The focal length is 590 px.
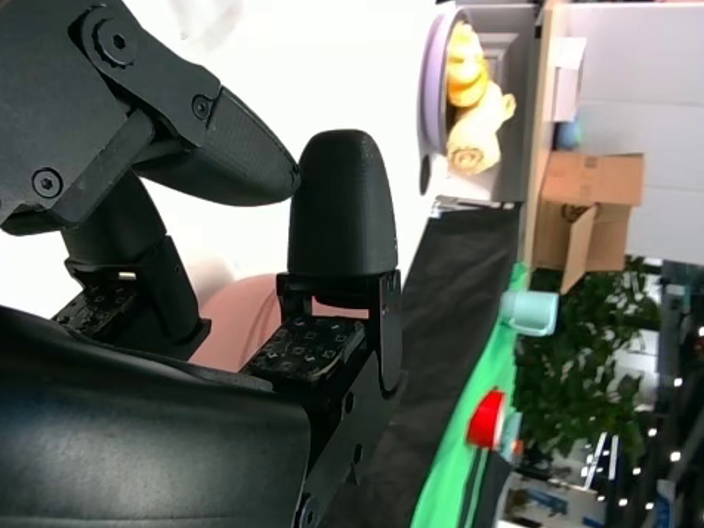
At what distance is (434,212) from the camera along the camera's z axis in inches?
42.13

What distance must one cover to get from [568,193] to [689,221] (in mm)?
561

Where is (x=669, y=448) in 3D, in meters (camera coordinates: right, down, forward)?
(2.669, 1.559, 4.975)

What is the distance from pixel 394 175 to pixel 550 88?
1277 mm

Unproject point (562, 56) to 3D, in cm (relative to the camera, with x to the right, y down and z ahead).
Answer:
(65.1, -64.1, 184.3)

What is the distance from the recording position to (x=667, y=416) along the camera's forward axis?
4989mm

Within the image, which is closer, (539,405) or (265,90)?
(265,90)

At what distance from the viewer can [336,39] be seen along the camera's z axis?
1.621 ft

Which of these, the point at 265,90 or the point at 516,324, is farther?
the point at 516,324

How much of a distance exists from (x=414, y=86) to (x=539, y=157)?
47.99 inches

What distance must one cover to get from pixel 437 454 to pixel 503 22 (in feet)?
4.68

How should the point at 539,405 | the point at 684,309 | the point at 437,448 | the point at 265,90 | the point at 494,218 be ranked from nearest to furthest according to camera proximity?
the point at 265,90, the point at 437,448, the point at 494,218, the point at 539,405, the point at 684,309

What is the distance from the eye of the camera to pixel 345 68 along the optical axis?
1.701 ft

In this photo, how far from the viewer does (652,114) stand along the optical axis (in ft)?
6.47

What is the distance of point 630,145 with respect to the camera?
2060 millimetres

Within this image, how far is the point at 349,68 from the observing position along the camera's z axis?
52.8 centimetres

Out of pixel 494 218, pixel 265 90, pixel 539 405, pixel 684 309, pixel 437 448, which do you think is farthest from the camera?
pixel 684 309

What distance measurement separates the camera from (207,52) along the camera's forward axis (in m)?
0.34

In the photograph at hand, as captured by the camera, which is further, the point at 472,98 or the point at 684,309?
the point at 684,309

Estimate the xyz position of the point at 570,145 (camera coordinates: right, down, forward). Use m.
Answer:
(0.756, -0.411, 2.069)

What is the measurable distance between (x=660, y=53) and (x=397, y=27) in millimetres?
1594

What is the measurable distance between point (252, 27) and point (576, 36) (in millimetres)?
1830

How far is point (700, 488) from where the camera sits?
16.147ft
